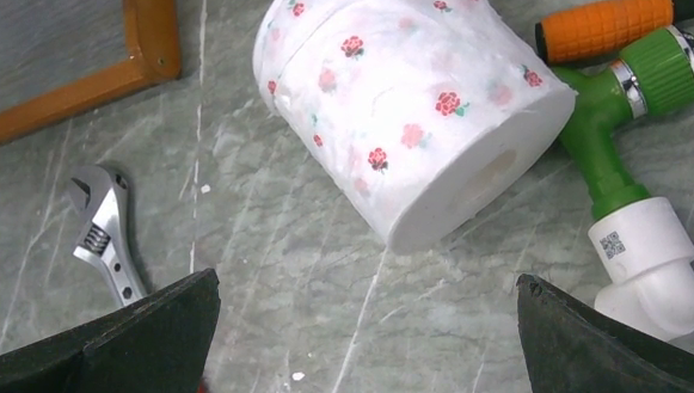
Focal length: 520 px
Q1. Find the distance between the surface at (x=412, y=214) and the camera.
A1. 21.1 cm

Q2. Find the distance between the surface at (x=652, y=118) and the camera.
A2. 25.9 cm

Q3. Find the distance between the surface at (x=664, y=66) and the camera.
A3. 22.7 cm

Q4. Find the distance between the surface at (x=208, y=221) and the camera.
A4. 36.4 cm

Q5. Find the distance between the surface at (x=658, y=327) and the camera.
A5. 21.0 cm

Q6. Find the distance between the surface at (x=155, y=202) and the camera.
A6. 38.5 cm

